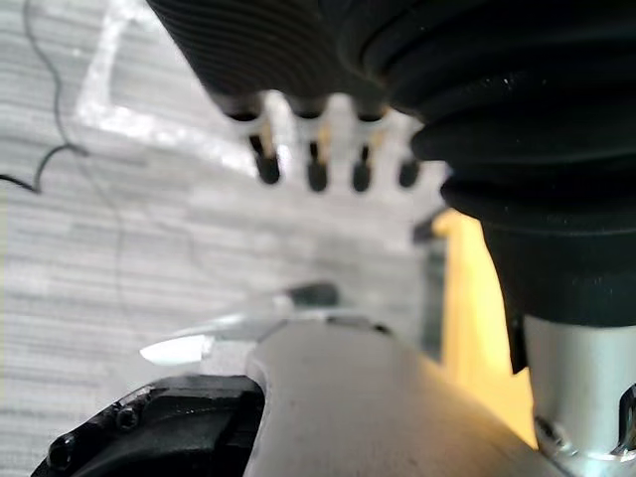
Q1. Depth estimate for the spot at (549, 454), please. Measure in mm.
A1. approx. 65 millimetres

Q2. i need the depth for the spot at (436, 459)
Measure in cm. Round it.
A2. approx. 6 centimetres

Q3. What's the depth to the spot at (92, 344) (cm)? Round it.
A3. approx. 48 centimetres

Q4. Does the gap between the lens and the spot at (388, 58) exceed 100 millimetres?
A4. no

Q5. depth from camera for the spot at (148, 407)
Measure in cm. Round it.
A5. approx. 11 centimetres

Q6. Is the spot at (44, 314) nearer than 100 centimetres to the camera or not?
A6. yes

